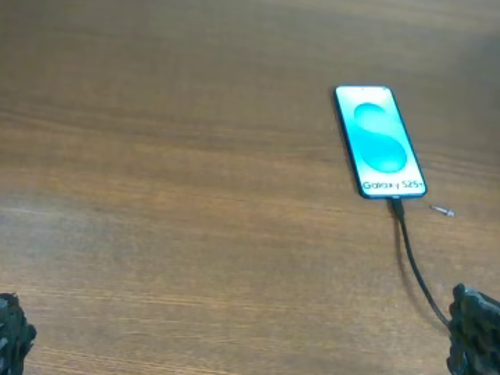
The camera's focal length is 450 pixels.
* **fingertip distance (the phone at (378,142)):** 45.0 cm
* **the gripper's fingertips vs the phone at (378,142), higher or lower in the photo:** lower
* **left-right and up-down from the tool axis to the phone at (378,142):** right by 15.4 cm; down by 13.9 cm
